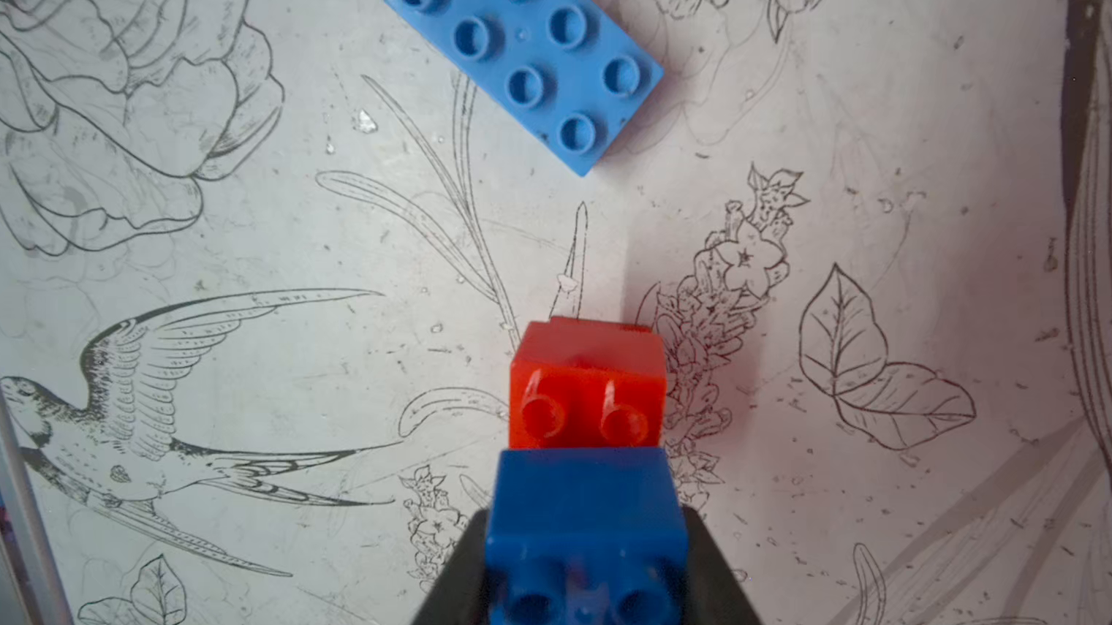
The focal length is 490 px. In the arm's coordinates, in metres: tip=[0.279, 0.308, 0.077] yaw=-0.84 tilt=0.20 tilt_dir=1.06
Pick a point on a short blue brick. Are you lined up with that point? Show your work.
Short blue brick: pixel (585, 512)
Where the gripper would land: (586, 540)
Offset right in the picture ≈ 0.000 m
Offset up in the picture ≈ 0.015 m
Picture right, in the arm's axes = (cos(yaw), sin(yaw)) = (cos(-0.84), sin(-0.84)) = (0.667, -0.745)
Picture up, in the arm's axes = (-sin(yaw), cos(yaw)) = (0.745, 0.667)
Move = offset right × picture right + offset up × picture up = 0.000 × (0.667, -0.745) + 0.015 × (0.745, 0.667) = (0.011, 0.010) m
Target = tip + move = (0.279, 0.308) + (0.011, 0.010) = (0.290, 0.318) m
Distance to move = √(0.011² + 0.010²) = 0.015 m
Lined up (within 0.02 m)? 0.015 < 0.02, so yes
